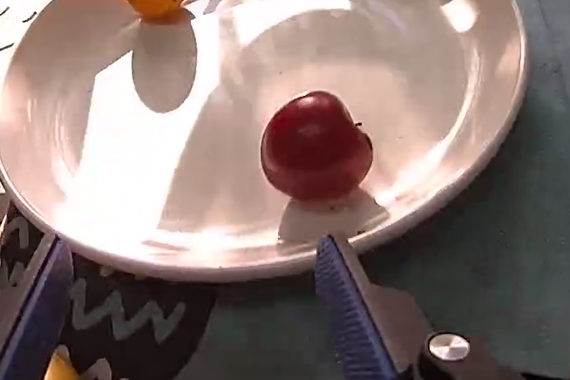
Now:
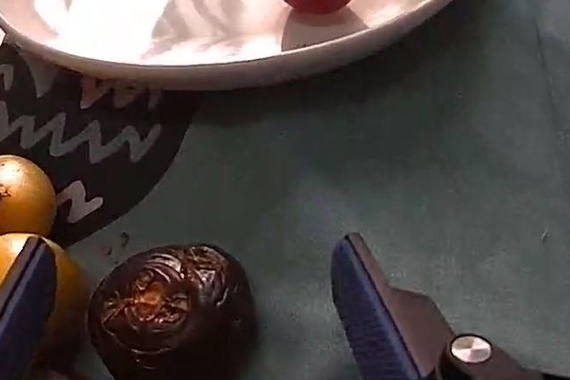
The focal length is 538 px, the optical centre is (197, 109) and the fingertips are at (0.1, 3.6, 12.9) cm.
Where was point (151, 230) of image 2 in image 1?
out of view
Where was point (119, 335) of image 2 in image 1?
out of view
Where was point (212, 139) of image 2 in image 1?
[237, 323]
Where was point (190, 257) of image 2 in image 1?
out of view
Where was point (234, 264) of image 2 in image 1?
out of view
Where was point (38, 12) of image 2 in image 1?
[45, 169]
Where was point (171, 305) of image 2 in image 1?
out of view
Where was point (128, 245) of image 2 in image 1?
out of view
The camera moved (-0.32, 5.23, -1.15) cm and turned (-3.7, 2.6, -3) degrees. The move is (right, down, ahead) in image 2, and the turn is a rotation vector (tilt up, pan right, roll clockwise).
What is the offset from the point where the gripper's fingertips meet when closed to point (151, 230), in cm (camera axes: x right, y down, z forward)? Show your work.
Match in image 1: out of view, so can't triangulate
Depth by eye ≈ 17.7 cm
Right of the camera = (x − centre x) × depth / focal length = (151 − 197) × 17.7 / 538 = -1.5 cm
Down from the camera = (y − centre y) × depth / focal length = (230 − 109) × 17.7 / 538 = 4.0 cm
From the fingertips = (right, down, depth) − fingertips = (-1.5, 4.0, 17.7) − (0.1, 3.6, 12.9) = (-1.6, 0.4, 4.8) cm
Between the fingers? no
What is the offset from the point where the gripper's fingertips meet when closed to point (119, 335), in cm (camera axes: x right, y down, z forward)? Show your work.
Match in image 1: out of view, so can't triangulate
Depth by eye ≈ 12.9 cm
Right of the camera ≈ -2.0 cm
Down from the camera ≈ 5.8 cm
From the fingertips = (right, down, depth) − fingertips = (-2.0, 5.8, 12.9) − (0.1, 3.6, 12.9) = (-2.1, 2.2, 0.0) cm
Between the fingers? no
